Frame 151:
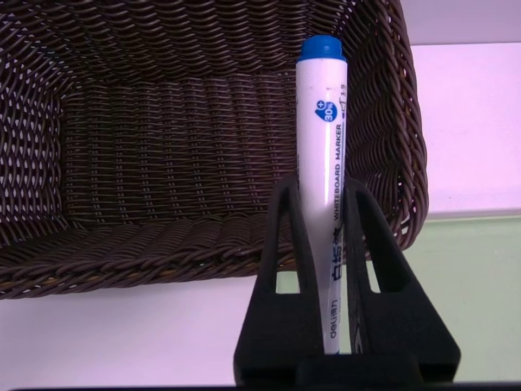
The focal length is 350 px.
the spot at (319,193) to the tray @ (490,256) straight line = 23.4 centimetres
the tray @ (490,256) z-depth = 27.3 centimetres
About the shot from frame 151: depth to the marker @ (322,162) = 12.1 centimetres
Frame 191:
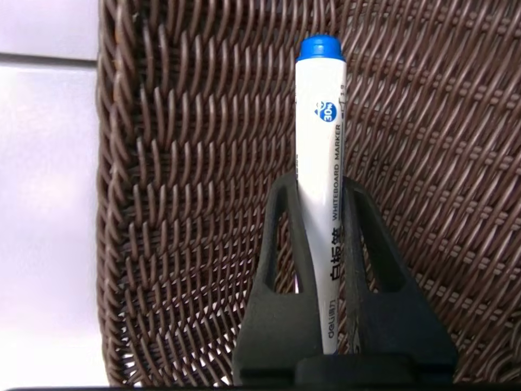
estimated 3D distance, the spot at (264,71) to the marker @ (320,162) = 6.3 centimetres
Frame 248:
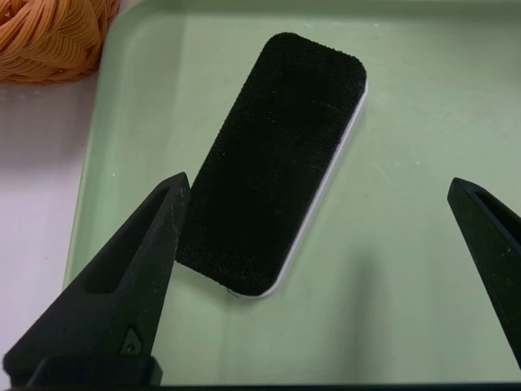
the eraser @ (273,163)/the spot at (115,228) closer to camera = The eraser @ (273,163)
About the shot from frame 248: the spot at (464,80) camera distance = 18.8 centimetres
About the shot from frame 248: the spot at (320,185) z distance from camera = 16.7 centimetres
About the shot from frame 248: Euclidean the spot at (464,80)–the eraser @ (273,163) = 12.2 centimetres
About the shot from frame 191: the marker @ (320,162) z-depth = 11.7 centimetres
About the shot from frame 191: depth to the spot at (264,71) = 15.7 centimetres
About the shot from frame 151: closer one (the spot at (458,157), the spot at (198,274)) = The spot at (198,274)
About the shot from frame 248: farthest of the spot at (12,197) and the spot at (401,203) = The spot at (12,197)
